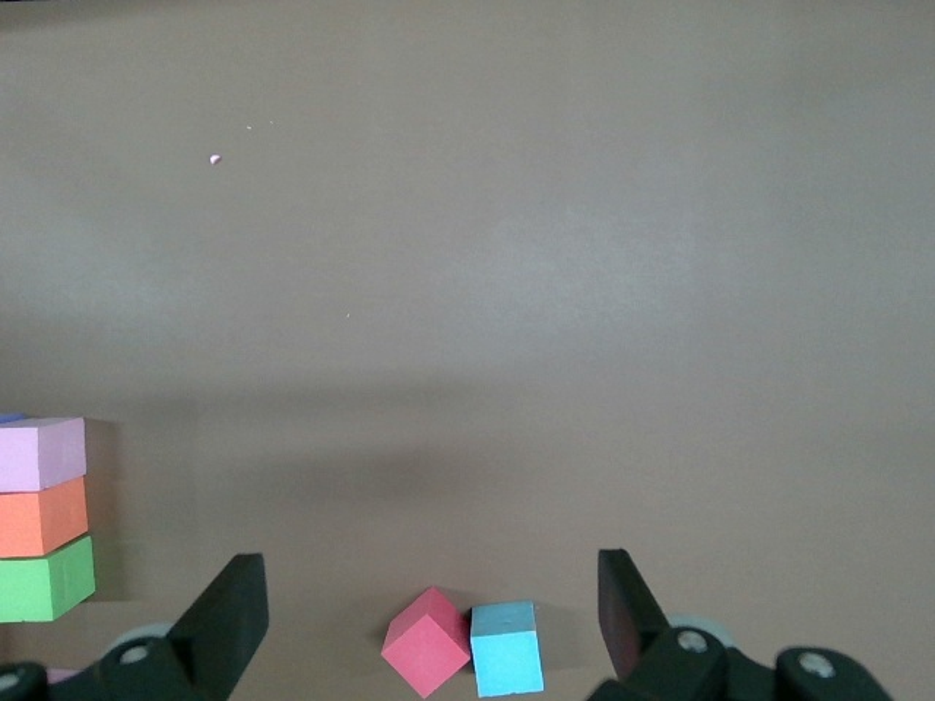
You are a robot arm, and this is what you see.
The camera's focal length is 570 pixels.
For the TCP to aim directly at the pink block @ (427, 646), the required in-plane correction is 2.6 cm left and 25.0 cm down.
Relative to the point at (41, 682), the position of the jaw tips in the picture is higher.
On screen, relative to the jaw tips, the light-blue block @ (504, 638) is lower.
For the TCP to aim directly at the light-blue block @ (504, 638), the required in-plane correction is 4.5 cm right and 24.4 cm down.
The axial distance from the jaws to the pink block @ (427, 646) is 32.7 cm.
